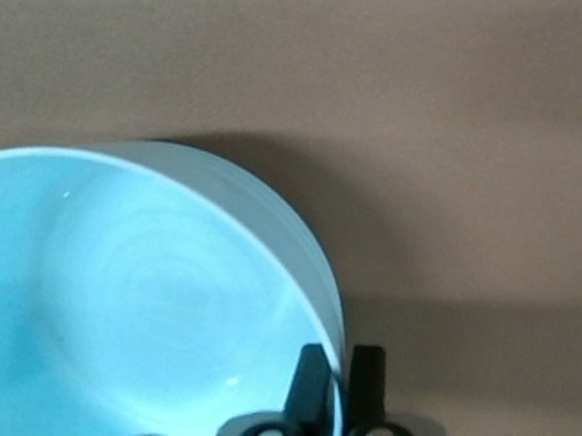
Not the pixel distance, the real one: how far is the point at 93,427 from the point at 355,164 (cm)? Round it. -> Around 11 centimeters.
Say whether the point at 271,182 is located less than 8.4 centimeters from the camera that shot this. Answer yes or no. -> No
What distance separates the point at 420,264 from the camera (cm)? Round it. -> Maybe 18 centimeters.
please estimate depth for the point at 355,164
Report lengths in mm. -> Its depth is about 172 millimeters.
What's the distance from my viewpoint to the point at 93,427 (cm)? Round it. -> The camera is 21 centimeters from the point at 93,427.
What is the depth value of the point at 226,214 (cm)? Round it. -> Approximately 14 centimeters.
